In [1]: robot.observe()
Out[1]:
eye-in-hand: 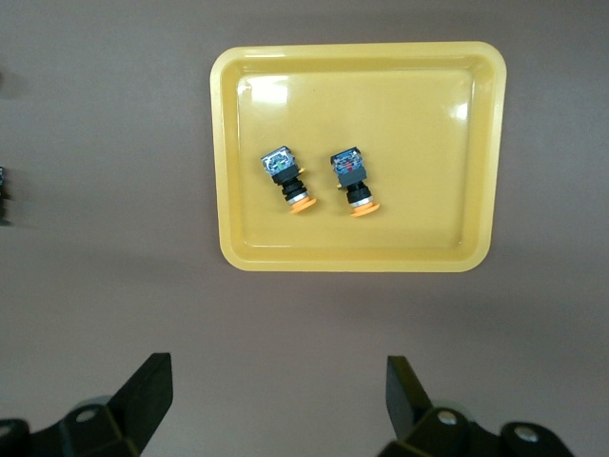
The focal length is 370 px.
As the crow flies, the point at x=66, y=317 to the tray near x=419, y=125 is 22 in.
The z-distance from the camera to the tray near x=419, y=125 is 18 in.
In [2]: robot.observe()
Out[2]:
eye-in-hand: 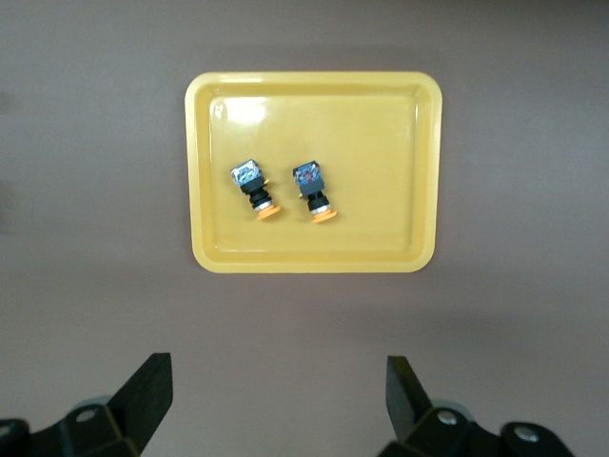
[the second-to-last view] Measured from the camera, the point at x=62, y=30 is 18 in away.
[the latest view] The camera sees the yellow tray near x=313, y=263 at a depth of 20 in.
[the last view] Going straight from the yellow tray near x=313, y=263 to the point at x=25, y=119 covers 18 in.
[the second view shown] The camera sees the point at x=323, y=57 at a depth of 19 in.
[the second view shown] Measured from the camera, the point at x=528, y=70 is 19 in away.
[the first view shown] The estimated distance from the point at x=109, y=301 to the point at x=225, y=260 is 7 in.
